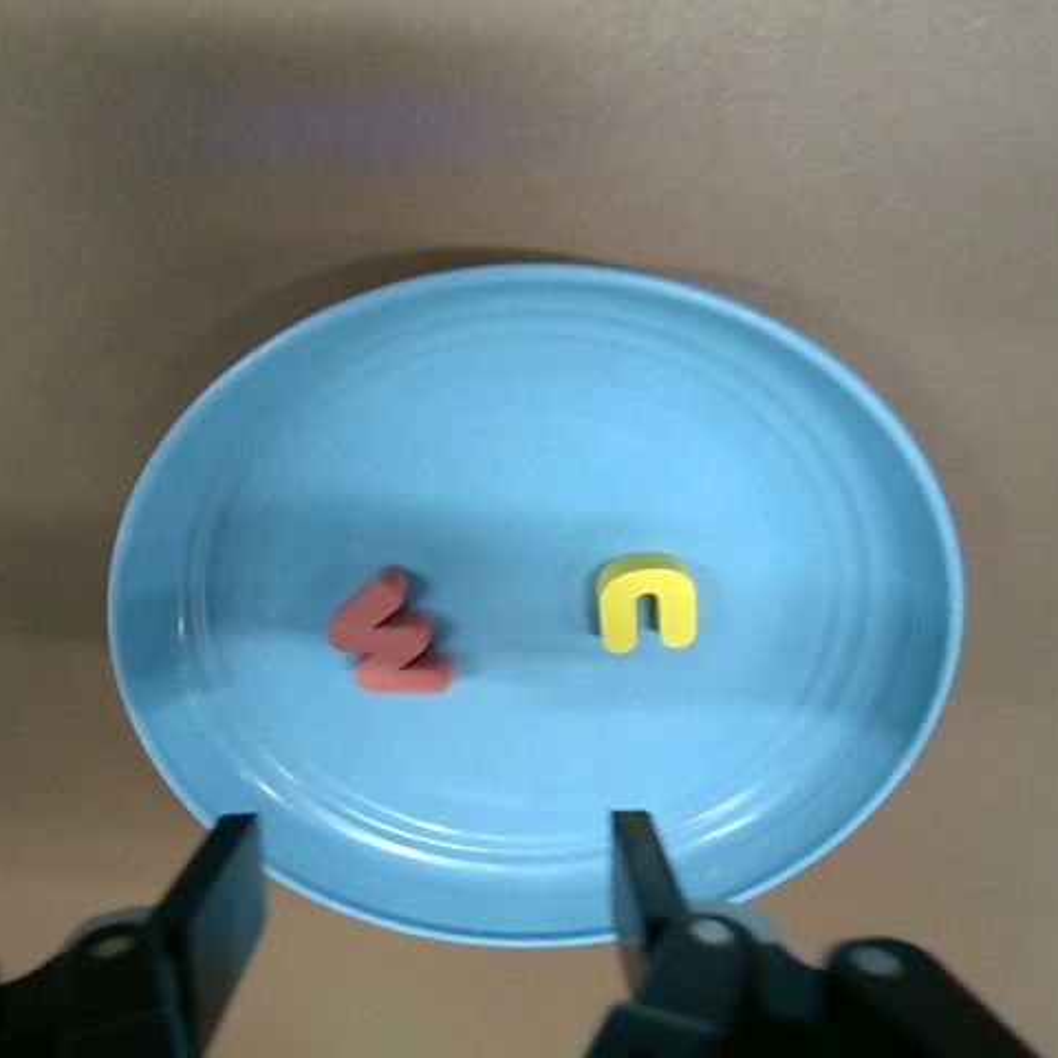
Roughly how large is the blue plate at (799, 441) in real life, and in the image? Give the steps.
Physical size ≈ 19.1 cm
Edge pixels: (109, 606), (962, 606)
Size in the image = 962 − 109 = 853 px
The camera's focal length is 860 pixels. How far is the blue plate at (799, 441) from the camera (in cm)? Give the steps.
Depth = focal length × physical size / size in the image = 860 × 19.1 / 853 = 19.3 cm
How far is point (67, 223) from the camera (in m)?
0.176
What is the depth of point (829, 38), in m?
0.156
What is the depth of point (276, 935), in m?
0.291
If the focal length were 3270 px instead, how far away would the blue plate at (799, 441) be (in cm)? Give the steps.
Depth = focal length × physical size / size in the image = 3270 × 19.1 / 853 = 73.2 cm
